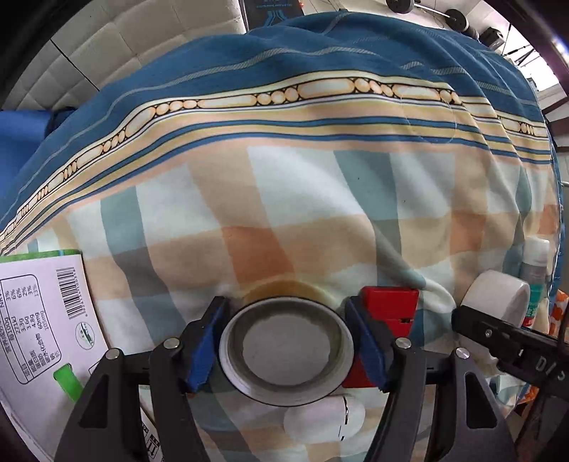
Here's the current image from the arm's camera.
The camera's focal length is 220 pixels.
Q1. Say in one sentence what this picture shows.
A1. A black gripper is positioned around a round container with a silvery end, above a checked cloth with other items lying on it.

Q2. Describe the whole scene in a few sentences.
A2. A cloth with pale orange, white and grey-green checks covers most of the view, with a blue and cream striped border along its far side. Several items lie on it, including a round container with a silvery end, a red object and a white package with a barcode. Pale upholstery with seams can be seen beyond the cloth.

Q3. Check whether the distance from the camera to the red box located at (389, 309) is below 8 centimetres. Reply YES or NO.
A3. NO

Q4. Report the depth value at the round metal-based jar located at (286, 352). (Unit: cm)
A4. 8.7 centimetres

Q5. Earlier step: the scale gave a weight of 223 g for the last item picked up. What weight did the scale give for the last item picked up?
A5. 223 g

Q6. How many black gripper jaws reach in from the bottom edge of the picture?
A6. There are two.

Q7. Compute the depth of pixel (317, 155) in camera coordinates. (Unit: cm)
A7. 10.2 centimetres

